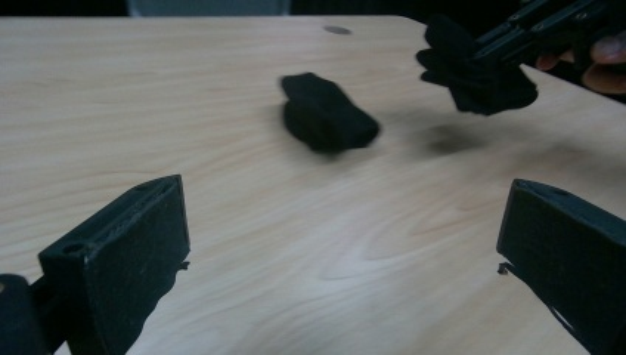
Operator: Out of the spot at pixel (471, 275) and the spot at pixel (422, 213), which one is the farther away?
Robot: the spot at pixel (422, 213)
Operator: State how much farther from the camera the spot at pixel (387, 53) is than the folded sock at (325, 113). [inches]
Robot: 10.1 inches
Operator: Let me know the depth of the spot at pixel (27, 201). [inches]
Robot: 7.0 inches
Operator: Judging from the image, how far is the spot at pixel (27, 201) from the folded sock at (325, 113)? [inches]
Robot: 7.3 inches
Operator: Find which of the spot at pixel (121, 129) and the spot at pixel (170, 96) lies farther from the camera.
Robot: the spot at pixel (170, 96)
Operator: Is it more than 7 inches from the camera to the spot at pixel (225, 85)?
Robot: yes
